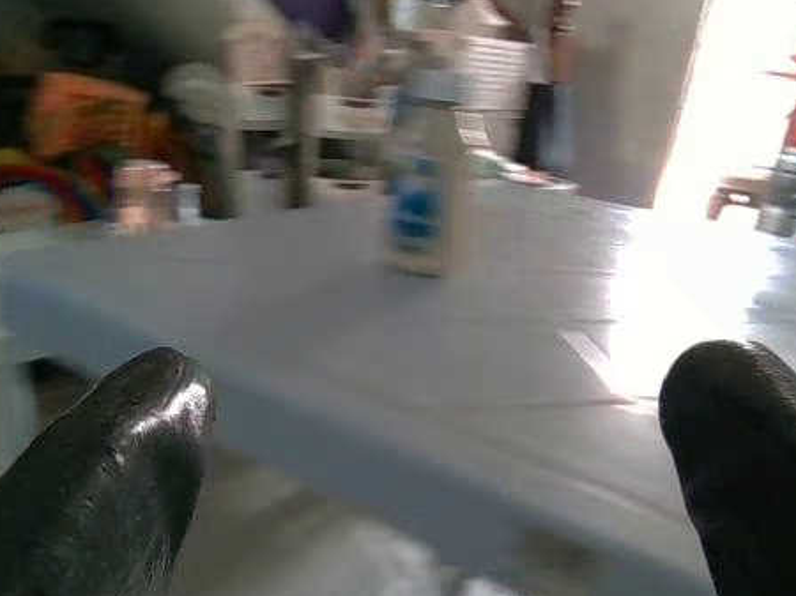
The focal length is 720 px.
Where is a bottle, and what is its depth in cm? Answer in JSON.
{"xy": [428, 186], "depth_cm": 48.7}
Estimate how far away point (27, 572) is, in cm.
5.9
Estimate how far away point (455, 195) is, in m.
0.484
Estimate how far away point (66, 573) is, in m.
0.062
